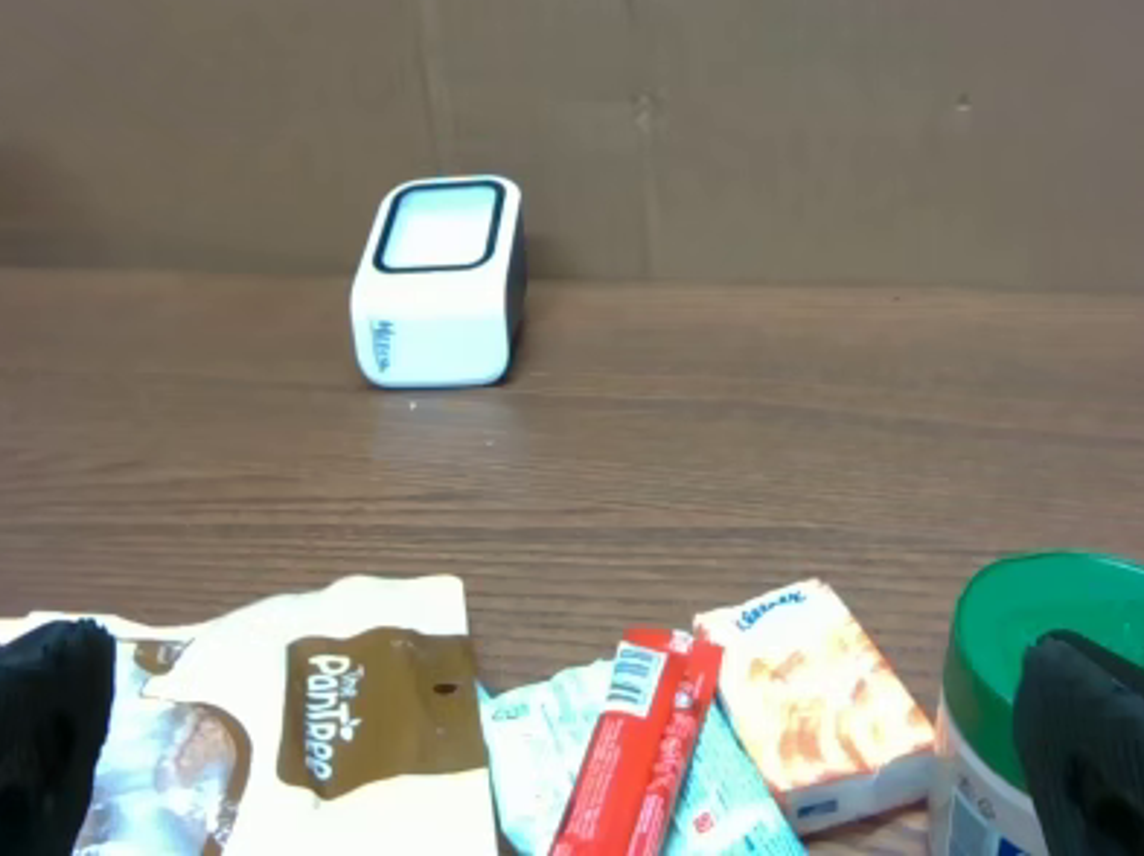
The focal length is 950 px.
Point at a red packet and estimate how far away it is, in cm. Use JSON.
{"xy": [665, 679], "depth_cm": 29.0}
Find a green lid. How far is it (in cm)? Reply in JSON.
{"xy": [1095, 595], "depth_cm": 23.1}
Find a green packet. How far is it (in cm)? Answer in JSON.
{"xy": [534, 720], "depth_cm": 29.5}
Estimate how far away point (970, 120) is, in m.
0.550
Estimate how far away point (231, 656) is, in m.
0.331
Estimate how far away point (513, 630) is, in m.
0.360
